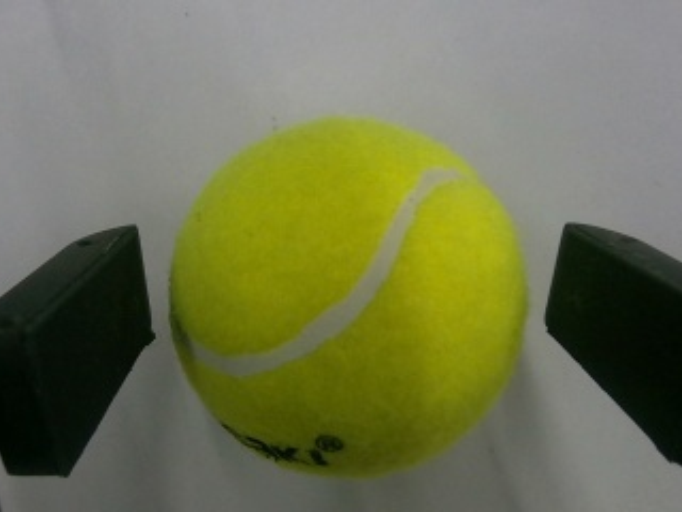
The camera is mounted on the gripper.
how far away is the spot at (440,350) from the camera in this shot around 7.1 cm
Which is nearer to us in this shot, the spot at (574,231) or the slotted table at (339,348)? The camera can't see the slotted table from here.
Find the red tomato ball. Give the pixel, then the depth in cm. I can't answer that: there isn't a red tomato ball in the photo.
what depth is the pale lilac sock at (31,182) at I can't tell, because I don't see any pale lilac sock.
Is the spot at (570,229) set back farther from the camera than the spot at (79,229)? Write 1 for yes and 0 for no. 0
